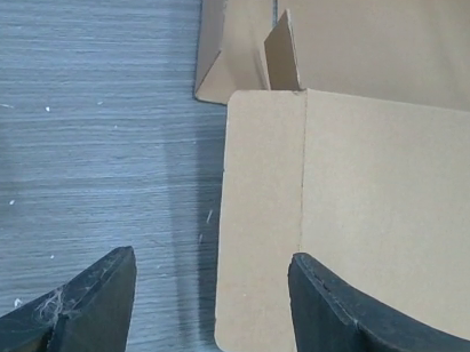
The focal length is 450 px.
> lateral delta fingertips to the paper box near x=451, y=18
About 0.231 meters to the right.
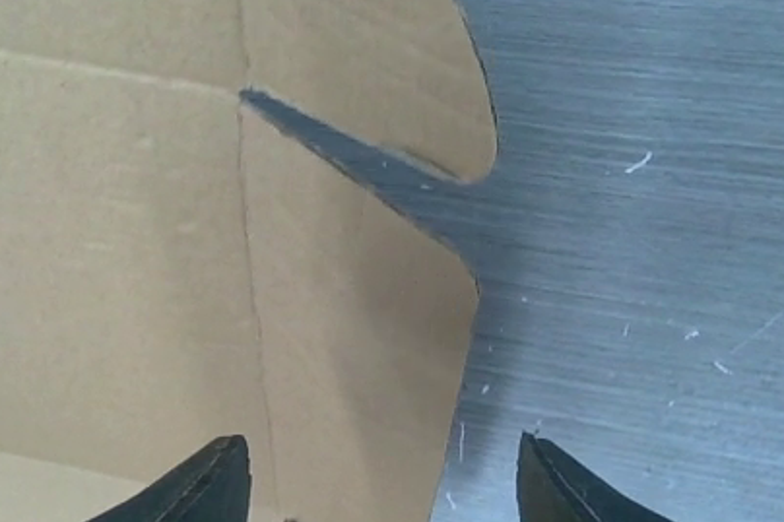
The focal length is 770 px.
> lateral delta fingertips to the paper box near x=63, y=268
About 0.076 meters to the left.
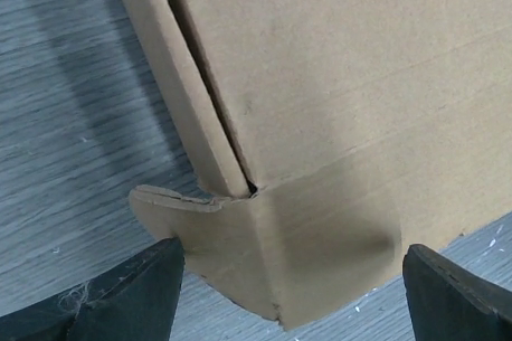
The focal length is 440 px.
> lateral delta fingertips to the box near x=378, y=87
About 0.027 meters to the right.
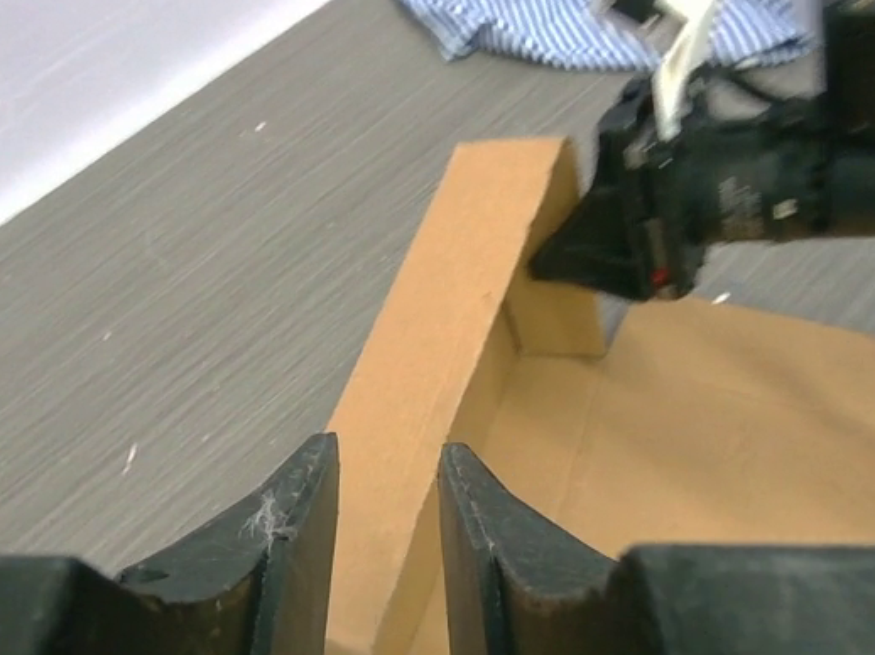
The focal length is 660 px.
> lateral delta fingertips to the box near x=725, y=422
About 0.223 meters to the right.
